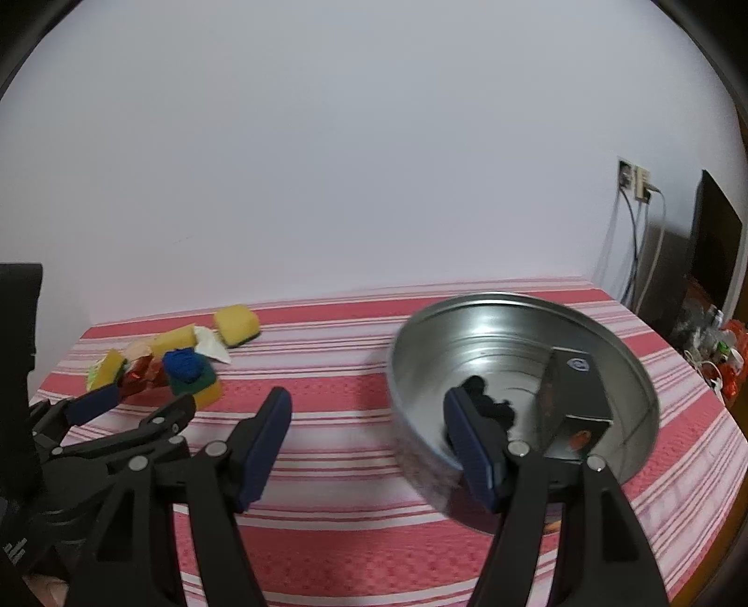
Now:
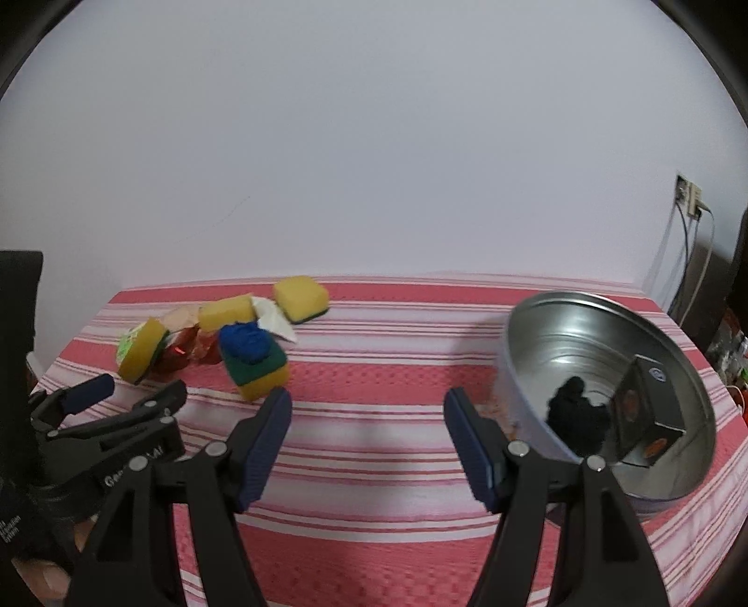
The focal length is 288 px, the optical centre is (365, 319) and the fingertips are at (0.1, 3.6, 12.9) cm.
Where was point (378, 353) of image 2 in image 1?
[298, 368]
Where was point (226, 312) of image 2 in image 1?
[172, 341]
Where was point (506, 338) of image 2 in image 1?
[393, 346]
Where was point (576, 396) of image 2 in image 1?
[476, 394]
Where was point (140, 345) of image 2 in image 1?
[103, 373]
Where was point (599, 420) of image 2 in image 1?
[499, 418]
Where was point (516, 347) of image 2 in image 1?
[424, 353]
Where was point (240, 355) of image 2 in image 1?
[179, 376]
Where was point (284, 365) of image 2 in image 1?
[215, 384]
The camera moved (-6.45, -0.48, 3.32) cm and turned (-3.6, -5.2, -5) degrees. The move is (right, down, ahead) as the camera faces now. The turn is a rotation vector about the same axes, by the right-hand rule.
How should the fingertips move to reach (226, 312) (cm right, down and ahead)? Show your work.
Match in image 1: (172, 341)
Lens distortion: too large to triangulate
Depth by eye ~ 30.8 cm
Right of the camera ~ -16.2 cm
Down from the camera ~ -0.8 cm
From the fingertips = (right, down, depth) - fingertips = (-16.2, -0.8, 30.8) - (0.1, 3.6, 12.9) = (-16.3, -4.4, 17.9) cm
Is that point where the fingertips would close? no
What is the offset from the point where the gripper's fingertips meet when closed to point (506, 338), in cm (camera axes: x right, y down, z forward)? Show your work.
Match in image 1: (393, 346)
Lens distortion: too large to triangulate
Depth by eye ~ 20.4 cm
Right of the camera ~ 10.9 cm
Down from the camera ~ 1.5 cm
From the fingertips = (right, down, depth) - fingertips = (10.9, 1.5, 20.4) - (0.1, 3.6, 12.9) = (10.8, -2.1, 7.5) cm
Is that point where the fingertips would close? no
